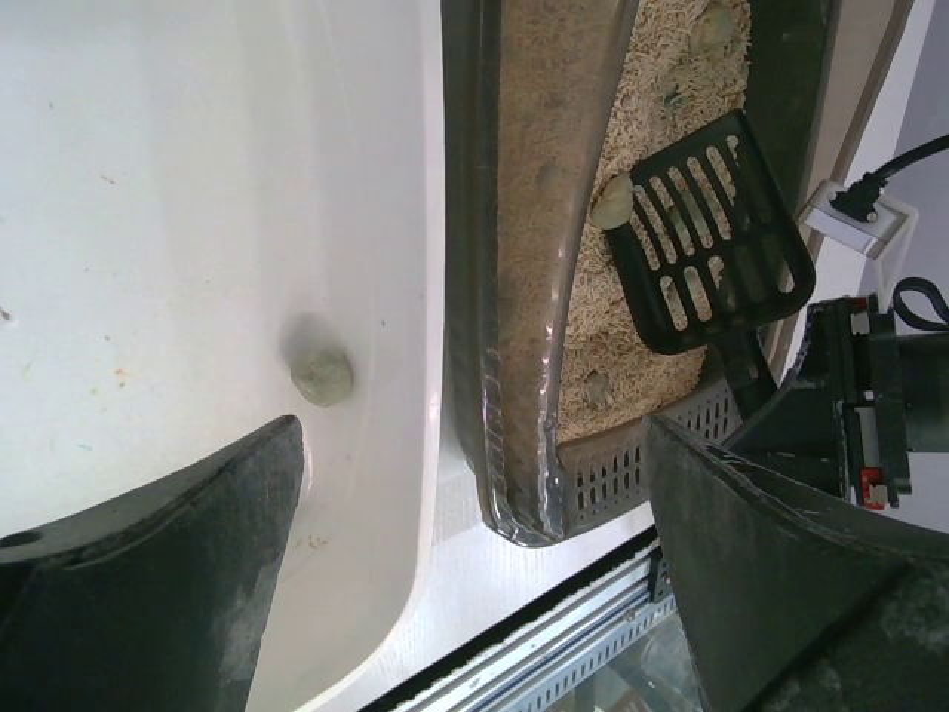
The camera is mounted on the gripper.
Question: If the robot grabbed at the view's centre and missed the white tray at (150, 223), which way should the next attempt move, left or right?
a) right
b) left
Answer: b

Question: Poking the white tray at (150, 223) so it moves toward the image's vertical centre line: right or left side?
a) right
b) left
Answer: b

